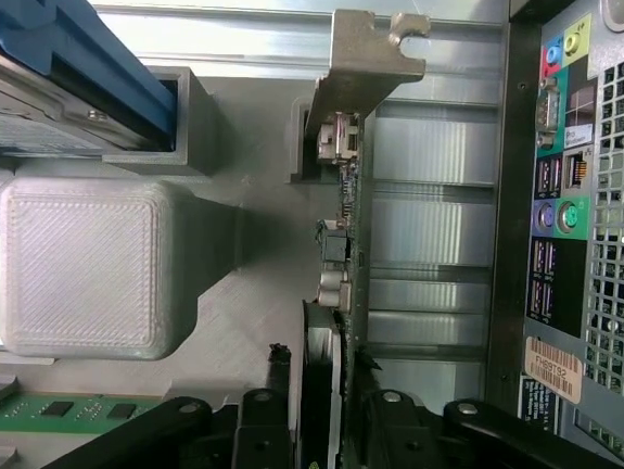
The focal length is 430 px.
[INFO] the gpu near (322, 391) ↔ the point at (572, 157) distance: 0.132 meters
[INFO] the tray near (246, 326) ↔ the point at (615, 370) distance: 0.147 meters
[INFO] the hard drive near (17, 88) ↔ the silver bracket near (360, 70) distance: 0.075 meters
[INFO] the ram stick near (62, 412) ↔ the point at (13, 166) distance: 0.116 meters
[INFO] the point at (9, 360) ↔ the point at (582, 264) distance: 0.246 meters
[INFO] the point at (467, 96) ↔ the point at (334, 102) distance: 0.127 meters
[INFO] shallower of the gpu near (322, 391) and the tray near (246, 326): The gpu
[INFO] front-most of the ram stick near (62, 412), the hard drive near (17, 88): The hard drive
